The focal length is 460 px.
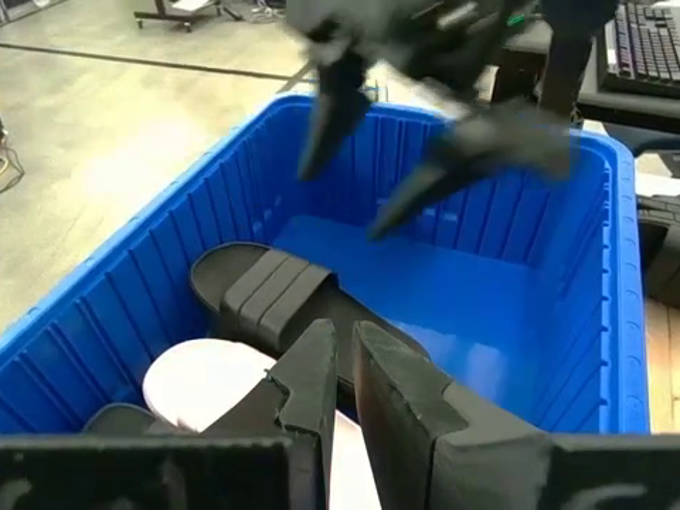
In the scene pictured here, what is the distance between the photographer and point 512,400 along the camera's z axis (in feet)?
1.647

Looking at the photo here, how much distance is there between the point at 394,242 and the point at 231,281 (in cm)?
28.5

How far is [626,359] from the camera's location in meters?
0.316

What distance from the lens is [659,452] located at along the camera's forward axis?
37mm

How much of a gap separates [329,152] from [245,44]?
144.78 inches

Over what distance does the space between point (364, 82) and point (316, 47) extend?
3.8 centimetres

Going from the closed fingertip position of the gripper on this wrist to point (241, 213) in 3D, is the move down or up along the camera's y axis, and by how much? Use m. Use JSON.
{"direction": "up", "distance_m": 0.074}

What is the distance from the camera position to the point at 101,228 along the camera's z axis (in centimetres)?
196.2

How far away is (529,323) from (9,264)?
202.5 cm

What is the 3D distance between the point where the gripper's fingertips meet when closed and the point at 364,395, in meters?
0.022

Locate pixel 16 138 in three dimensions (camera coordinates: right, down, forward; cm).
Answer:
(-194.2, -70.3, 258.3)

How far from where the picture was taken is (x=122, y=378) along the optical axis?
1.431ft

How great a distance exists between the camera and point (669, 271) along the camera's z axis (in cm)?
55.9

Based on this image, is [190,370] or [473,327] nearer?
[190,370]

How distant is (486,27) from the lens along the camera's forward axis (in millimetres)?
240

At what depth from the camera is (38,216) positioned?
6.683 ft

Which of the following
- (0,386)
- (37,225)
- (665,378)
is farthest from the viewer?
(37,225)

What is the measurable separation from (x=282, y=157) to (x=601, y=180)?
1.283 ft

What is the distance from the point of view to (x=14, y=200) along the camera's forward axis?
6.965 feet

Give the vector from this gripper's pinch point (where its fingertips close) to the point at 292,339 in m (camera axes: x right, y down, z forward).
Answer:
(-0.048, 0.063, 0.339)

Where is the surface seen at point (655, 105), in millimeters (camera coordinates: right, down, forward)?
(552, -263, 851)

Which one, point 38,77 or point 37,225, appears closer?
point 37,225

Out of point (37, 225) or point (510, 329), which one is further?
point (37, 225)

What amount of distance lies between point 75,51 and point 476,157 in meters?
4.347

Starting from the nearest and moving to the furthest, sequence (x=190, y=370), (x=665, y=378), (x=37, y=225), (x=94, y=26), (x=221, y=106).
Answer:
(x=190, y=370) < (x=665, y=378) < (x=37, y=225) < (x=221, y=106) < (x=94, y=26)

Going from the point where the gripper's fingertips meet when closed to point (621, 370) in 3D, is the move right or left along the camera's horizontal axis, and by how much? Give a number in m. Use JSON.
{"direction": "right", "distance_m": 0.180}

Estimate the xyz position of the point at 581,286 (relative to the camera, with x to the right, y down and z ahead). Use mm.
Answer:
(231, 31, 460)
